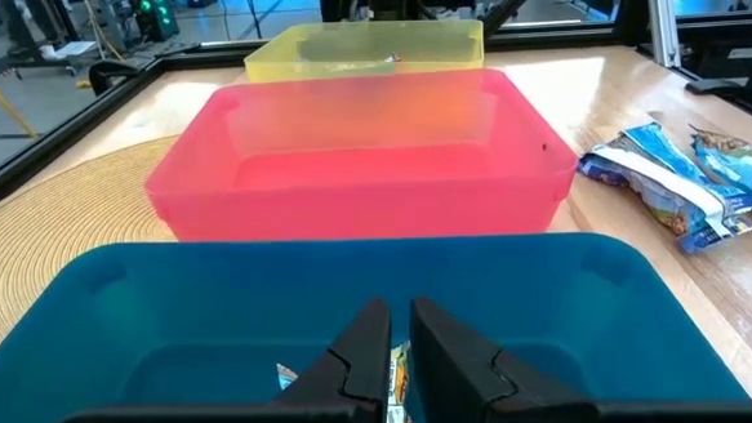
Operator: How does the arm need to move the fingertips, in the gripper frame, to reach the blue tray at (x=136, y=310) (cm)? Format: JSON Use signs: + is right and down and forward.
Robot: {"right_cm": -12.6, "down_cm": 5.5, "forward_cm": 9.4}
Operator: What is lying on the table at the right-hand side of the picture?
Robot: Crinkled blue snack packets
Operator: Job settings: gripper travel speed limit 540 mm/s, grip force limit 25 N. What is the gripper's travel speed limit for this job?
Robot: 540 mm/s
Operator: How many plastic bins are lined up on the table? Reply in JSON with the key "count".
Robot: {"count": 3}
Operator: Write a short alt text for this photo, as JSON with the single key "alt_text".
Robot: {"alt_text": "Robot gripper over coloured plastic bins on a wooden table, with snack wrappers to the right"}
